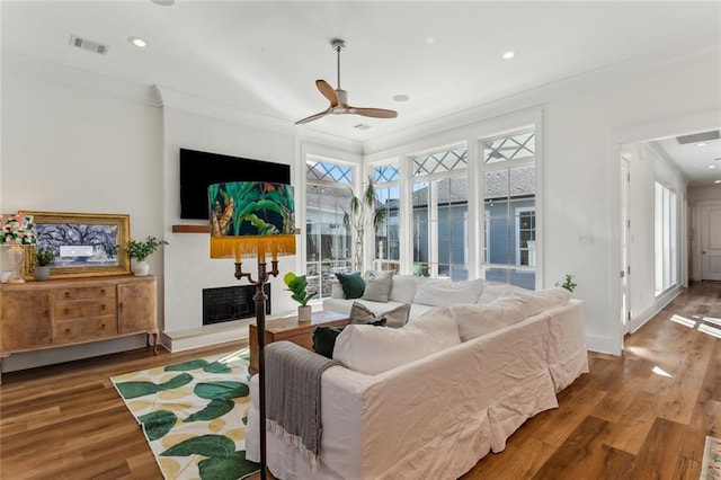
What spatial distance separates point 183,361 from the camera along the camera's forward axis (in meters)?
3.98

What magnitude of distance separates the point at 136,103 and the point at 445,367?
188 inches

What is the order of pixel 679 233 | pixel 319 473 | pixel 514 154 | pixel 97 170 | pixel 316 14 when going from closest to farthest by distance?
pixel 319 473, pixel 316 14, pixel 97 170, pixel 514 154, pixel 679 233

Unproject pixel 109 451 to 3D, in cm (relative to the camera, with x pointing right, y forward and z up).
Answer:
(-160, 229, -135)

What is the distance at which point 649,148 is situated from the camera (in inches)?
224

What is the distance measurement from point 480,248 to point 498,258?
0.29 meters

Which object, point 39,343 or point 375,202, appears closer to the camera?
point 39,343

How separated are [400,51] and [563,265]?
3.14 meters

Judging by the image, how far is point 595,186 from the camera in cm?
413

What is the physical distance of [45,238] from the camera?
3863 millimetres

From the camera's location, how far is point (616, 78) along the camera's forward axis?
13.0ft

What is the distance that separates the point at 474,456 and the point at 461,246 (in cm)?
390

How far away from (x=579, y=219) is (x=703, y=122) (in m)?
1.39

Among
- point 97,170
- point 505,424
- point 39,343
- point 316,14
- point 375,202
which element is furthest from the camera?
point 375,202

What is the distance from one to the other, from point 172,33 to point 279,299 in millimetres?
3742

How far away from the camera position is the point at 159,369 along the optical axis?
147 inches

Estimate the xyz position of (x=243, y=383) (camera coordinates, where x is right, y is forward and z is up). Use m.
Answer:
(-1.08, 3.32, -1.33)

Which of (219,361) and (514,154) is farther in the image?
(514,154)

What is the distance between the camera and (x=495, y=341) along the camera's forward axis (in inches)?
90.2

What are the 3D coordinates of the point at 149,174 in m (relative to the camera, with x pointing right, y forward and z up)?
(-2.72, 4.62, 0.85)

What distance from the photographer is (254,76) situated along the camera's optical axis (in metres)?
4.19

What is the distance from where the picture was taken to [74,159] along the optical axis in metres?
4.09
